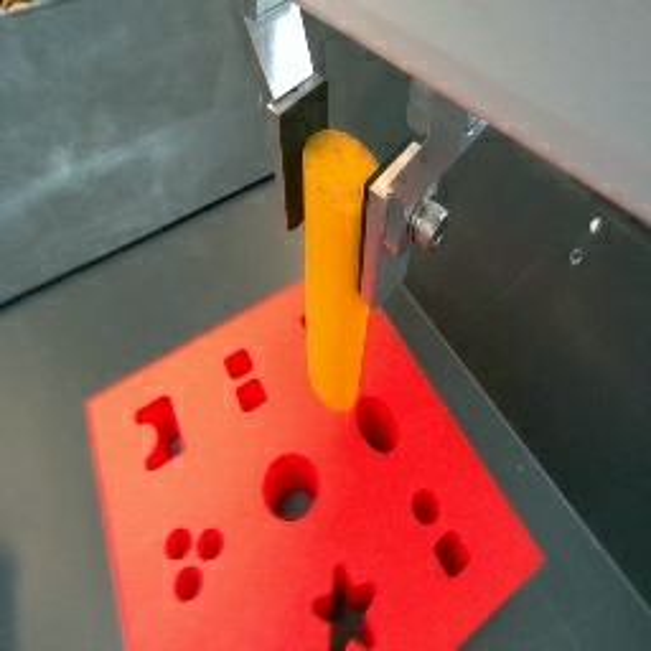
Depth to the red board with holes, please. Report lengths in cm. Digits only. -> 25.5
